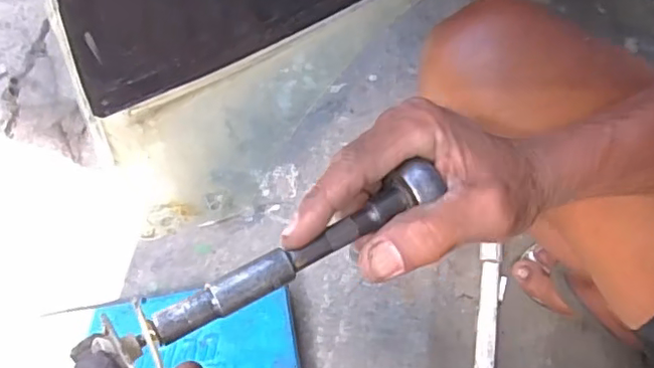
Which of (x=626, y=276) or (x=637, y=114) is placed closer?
(x=637, y=114)

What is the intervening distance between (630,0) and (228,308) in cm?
79.4

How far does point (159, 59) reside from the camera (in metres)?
0.477

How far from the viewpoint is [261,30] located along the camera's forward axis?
1.627 feet

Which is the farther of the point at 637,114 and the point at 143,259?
the point at 143,259

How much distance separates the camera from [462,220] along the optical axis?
0.260 m

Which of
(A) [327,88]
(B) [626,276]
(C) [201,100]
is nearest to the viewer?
(B) [626,276]

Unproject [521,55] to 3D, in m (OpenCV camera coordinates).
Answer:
(0.127, -0.083, 0.383)

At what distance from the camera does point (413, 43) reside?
0.823 meters

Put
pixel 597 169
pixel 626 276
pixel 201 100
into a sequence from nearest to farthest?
pixel 597 169
pixel 626 276
pixel 201 100

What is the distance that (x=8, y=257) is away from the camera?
28.23 inches

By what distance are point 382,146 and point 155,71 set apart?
276 millimetres

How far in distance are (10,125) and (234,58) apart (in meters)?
0.453

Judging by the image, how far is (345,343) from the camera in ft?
2.187

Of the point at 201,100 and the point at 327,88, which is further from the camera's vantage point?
the point at 327,88

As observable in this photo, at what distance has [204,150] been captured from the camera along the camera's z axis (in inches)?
21.66

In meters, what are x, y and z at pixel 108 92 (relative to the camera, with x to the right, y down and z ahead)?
(-0.175, -0.073, 0.470)

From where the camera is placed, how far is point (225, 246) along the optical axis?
27.73 inches

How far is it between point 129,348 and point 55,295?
0.510m

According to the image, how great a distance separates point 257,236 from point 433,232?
0.473m

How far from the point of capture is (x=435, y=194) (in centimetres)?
27.3

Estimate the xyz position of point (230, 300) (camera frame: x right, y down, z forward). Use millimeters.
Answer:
(-41, 50, 254)

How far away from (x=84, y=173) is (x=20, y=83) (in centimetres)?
18.5
